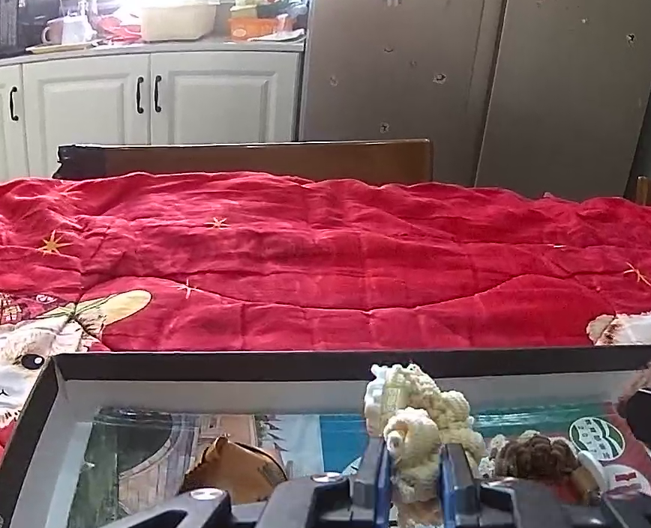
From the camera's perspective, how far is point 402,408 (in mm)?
163

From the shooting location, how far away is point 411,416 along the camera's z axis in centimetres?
14.6

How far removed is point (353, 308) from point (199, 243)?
131mm

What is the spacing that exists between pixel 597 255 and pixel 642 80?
3.738 feet

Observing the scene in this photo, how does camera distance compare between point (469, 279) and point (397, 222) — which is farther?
point (397, 222)

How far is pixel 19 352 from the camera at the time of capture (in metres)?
0.281

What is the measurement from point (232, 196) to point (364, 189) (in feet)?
0.388

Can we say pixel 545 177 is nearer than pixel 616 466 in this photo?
No

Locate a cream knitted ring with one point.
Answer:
(420, 434)

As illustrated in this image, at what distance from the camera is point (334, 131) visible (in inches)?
52.01

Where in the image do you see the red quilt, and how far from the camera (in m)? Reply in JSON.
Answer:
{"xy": [307, 264], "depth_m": 0.389}

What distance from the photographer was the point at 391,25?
1205 millimetres

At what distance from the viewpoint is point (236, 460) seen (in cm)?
16.8

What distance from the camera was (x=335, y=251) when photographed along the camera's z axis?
0.400m

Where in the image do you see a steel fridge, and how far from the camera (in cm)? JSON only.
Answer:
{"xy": [494, 7], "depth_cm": 118.4}

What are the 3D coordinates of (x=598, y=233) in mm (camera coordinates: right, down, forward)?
(249, -33, 472)

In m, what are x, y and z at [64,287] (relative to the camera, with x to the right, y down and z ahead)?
(-0.178, 0.012, 0.349)

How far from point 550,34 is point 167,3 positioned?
111.9 cm

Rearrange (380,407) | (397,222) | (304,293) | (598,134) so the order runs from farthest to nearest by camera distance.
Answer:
(598,134) > (397,222) > (304,293) > (380,407)

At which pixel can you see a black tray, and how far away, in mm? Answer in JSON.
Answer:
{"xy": [195, 368], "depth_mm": 237}

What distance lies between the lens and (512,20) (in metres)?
1.196
